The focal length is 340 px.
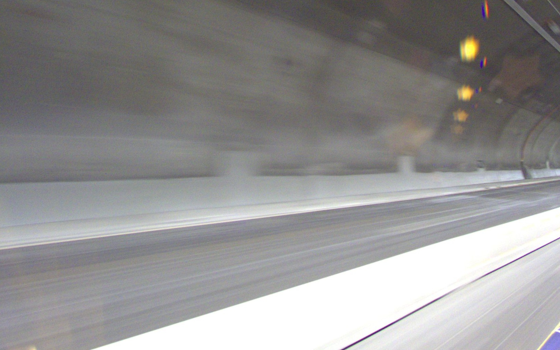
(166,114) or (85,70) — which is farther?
(166,114)

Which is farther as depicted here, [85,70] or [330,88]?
[330,88]

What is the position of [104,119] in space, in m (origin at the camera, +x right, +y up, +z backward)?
(-4.27, 1.31, -8.45)

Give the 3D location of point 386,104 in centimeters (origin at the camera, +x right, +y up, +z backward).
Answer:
(473, 301, -1502)

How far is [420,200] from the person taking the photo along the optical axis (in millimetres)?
13074

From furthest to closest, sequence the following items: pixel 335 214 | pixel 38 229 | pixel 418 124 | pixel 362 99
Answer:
pixel 418 124
pixel 362 99
pixel 335 214
pixel 38 229

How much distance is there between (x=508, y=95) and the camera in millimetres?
20965

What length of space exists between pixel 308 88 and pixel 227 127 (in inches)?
132

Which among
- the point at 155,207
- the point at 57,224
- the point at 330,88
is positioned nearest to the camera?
the point at 57,224

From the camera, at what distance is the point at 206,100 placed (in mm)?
9973

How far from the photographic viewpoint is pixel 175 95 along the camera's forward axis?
9369mm

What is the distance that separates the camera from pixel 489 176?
23.7m

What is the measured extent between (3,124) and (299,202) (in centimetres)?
786

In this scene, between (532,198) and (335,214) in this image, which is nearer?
(335,214)

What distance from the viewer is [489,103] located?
20735 mm

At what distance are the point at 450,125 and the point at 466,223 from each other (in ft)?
42.2

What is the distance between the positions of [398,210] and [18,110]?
395 inches

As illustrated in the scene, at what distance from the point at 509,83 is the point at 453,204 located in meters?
12.3

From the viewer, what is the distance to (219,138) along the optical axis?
10.5m

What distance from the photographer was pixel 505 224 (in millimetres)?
8157

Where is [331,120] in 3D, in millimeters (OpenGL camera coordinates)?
(2015, 2065, -13328)

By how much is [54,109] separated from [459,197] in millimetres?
14540

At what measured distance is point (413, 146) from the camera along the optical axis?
17.5 metres
